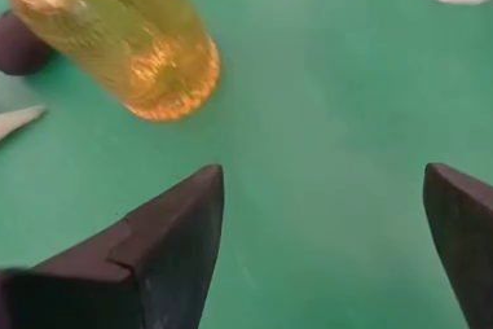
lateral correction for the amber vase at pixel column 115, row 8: left
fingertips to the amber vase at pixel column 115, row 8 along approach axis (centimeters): 7.8
